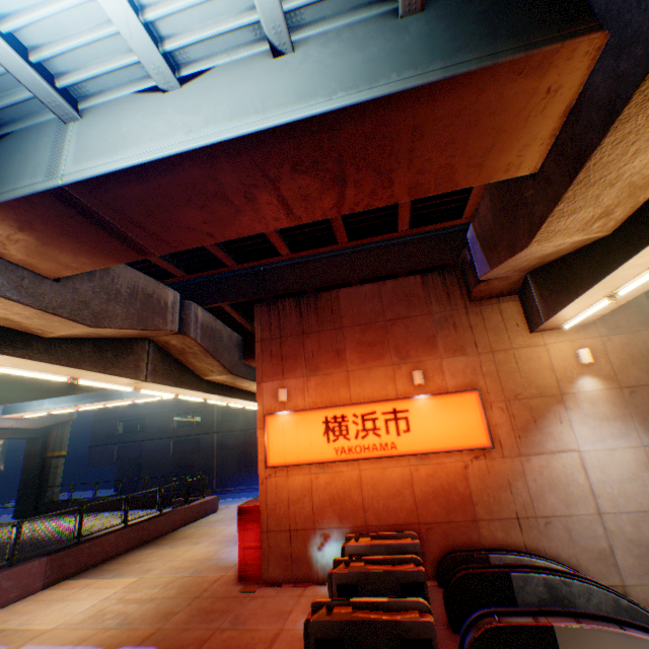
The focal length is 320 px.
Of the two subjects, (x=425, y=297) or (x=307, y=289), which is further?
(x=307, y=289)

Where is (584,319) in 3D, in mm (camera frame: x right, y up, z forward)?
(7270, 128, 9070)

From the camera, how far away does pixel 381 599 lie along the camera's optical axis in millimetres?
5293

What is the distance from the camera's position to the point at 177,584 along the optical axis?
992 cm

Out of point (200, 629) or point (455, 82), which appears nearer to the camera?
point (455, 82)

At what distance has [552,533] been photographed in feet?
27.4

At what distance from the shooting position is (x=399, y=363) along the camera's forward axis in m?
10.5

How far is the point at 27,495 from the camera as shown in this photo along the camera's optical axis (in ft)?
88.1

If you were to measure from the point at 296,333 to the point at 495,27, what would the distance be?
9.13 meters

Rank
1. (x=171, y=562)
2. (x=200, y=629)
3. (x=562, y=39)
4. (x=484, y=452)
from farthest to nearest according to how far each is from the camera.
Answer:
1. (x=171, y=562)
2. (x=484, y=452)
3. (x=200, y=629)
4. (x=562, y=39)

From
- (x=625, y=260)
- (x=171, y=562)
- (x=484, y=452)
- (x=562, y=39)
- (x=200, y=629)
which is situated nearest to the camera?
(x=562, y=39)

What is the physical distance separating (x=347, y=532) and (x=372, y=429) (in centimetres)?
298

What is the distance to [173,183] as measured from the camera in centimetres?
493

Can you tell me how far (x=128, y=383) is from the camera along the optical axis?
11.2 m

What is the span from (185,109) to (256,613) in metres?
10.5

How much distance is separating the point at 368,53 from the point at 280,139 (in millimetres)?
1565

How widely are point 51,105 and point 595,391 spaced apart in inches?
531

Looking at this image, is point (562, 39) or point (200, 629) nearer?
point (562, 39)

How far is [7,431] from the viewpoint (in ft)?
84.4

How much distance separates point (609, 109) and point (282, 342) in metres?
9.73

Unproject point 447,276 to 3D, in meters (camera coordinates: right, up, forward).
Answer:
(4.18, 1.64, 11.02)

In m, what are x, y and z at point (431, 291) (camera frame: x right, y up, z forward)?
(3.62, 1.11, 10.98)

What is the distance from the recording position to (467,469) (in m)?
9.20
